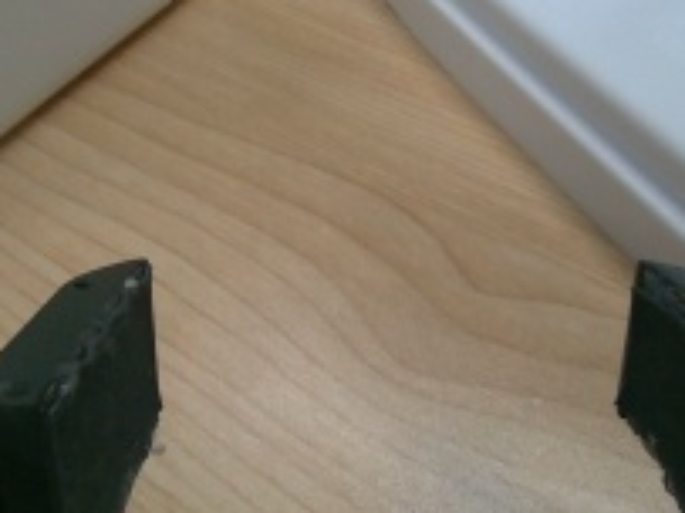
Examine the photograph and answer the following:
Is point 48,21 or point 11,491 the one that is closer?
point 11,491

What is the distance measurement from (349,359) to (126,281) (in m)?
0.071

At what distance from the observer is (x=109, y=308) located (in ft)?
0.280

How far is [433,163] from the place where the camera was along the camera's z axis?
0.187 meters

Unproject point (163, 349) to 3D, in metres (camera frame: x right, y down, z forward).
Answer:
(-0.039, 0.020, 0.161)

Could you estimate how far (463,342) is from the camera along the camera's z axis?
15.4 cm

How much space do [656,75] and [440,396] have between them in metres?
0.083

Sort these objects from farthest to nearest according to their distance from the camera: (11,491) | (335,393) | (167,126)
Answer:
1. (167,126)
2. (335,393)
3. (11,491)

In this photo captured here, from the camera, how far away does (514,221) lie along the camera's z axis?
173mm

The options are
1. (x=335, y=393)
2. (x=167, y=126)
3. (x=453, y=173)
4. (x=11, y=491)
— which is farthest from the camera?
(x=167, y=126)

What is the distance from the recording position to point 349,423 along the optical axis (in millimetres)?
145

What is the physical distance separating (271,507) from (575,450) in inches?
2.27

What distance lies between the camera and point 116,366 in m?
0.082

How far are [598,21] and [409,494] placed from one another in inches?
4.55

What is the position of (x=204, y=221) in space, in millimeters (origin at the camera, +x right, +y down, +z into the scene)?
(-35, -9, 183)

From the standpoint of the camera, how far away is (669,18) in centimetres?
17.0

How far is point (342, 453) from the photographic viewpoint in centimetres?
14.1

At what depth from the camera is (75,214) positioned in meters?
0.189

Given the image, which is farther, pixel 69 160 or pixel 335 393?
pixel 69 160

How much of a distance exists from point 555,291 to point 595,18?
0.066 metres

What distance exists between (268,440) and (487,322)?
5.2 centimetres

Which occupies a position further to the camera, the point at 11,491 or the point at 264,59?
the point at 264,59

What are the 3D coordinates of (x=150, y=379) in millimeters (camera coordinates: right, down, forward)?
(-25, 16, 93)
